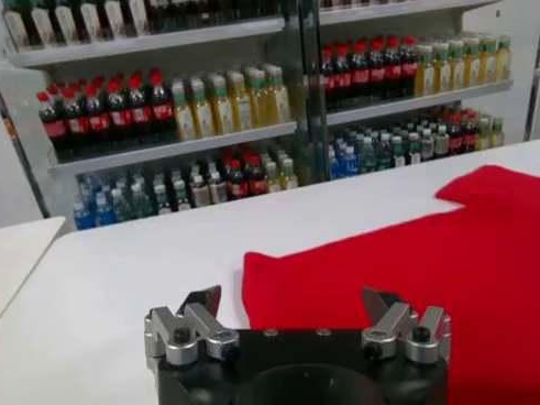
**Question:** So how far is the shirt located at <443, 265> from the spot at pixel <222, 181>, in centimeters?
**Answer:** 110.3 cm

**Question:** As seen in the photo, which lies farther from the camera: the shirt located at <443, 265> or the spot at pixel <488, 343>?
**Answer:** the shirt located at <443, 265>

**Question:** Find the distance between the spot at pixel <62, 385> and the camera. (Unit: centimeters)
**Answer:** 30.7 cm

**Question:** In this picture, how far from the camera is the spot at pixel <321, 282>, in centimeters?
**Answer:** 38.9 cm

**Question:** Check if the spot at pixel <442, 154> is closer to camera than the spot at pixel <460, 304>.
**Answer:** no

